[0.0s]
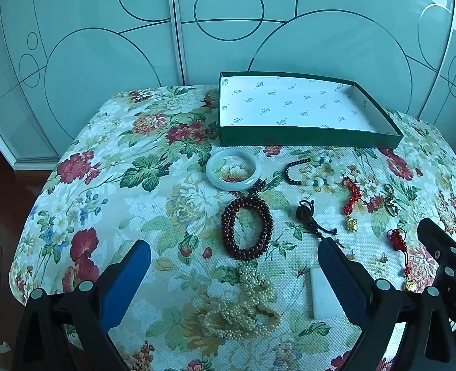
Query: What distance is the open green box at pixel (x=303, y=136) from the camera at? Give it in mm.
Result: 279
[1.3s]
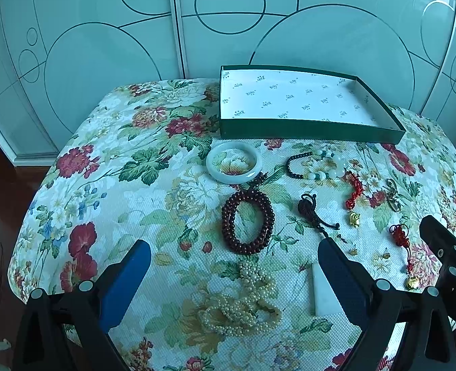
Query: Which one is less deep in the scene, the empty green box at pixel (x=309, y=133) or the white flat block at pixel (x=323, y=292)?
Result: white flat block
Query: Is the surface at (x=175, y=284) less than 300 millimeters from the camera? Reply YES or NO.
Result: YES.
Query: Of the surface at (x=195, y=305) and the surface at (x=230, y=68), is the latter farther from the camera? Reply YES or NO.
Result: YES.
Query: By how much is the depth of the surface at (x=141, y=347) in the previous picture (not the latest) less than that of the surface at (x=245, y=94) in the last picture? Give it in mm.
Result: 231
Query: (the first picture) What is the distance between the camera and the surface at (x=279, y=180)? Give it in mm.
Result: 256
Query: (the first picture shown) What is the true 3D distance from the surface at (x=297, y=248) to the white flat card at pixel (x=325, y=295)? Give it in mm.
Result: 59
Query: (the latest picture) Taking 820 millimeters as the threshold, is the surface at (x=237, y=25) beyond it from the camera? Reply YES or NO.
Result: NO.
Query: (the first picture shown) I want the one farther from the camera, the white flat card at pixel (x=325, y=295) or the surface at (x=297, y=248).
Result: surface at (x=297, y=248)
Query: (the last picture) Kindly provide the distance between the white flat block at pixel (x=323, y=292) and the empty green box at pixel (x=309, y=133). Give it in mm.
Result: 215
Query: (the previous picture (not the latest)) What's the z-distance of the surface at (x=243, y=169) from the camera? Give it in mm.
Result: 270
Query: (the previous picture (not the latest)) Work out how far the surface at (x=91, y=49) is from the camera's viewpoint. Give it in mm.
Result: 377
